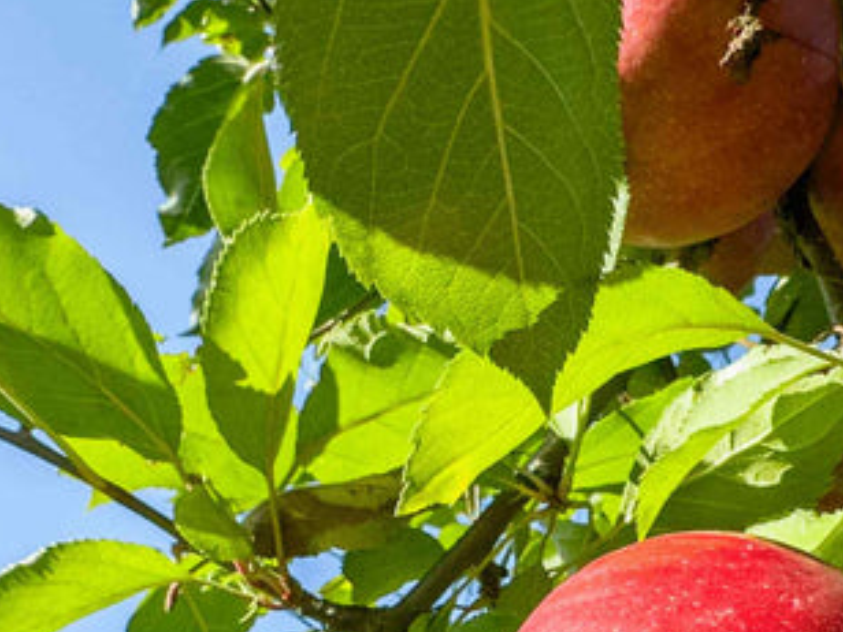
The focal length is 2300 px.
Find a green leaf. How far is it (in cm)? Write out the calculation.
Location: (261, 329)
Edges: (242, 458), (280, 214)
Span in pixels = √((280 − 242)² + (458 − 214)²) = 247 px
Physical span ≈ 4.8 cm
Distance from the camera = focal length × physical span ÷ span in pixels = 2300 × 4.8 ÷ 247 = 44.7 cm
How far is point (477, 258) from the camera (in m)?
0.334
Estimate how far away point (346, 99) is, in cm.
33.0
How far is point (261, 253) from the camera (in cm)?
43.7
